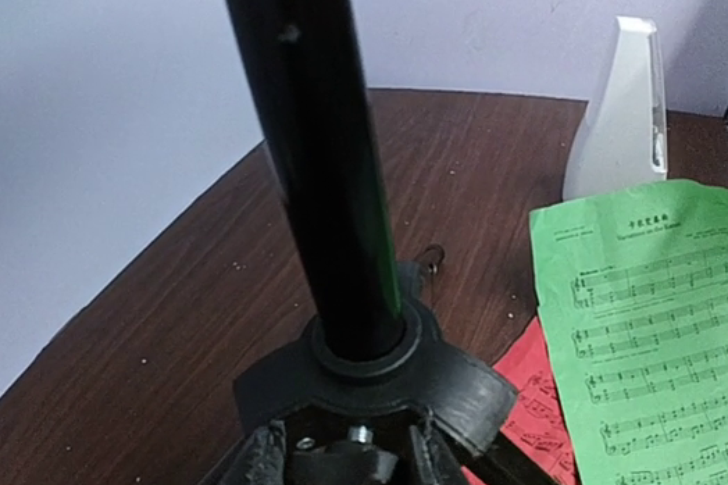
[request] If the goal is alignment with the green paper page seen at (650, 271), is the correct sideways move for the gripper right or left?
[reply] right
[request] If the robot picked up the black metal tripod music stand seen at (366, 413), would it need to carry it left or right to reach the green paper page seen at (650, 271)?
[reply] right
[request] Look at the black metal tripod music stand seen at (366, 413). Is the green paper page seen at (650, 271) farther from the camera than that, or closer?
[reply] farther
